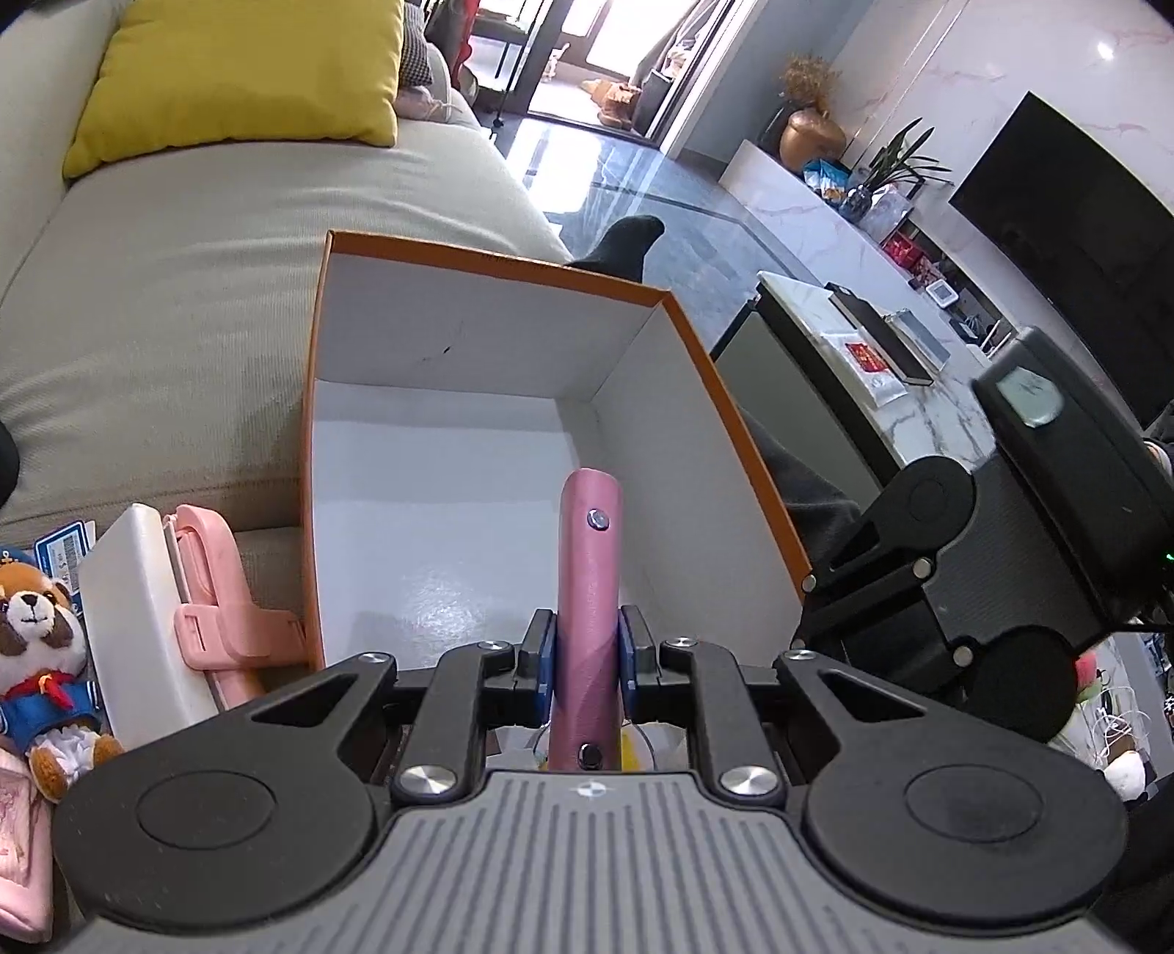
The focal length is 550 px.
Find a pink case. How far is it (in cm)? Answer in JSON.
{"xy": [585, 717], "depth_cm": 11.9}
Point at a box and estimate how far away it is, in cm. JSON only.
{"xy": [462, 379], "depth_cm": 34.6}
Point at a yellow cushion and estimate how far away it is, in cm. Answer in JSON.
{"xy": [323, 81], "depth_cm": 45.4}
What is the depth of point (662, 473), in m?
0.335
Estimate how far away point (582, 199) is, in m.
1.760
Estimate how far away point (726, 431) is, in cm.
28.8
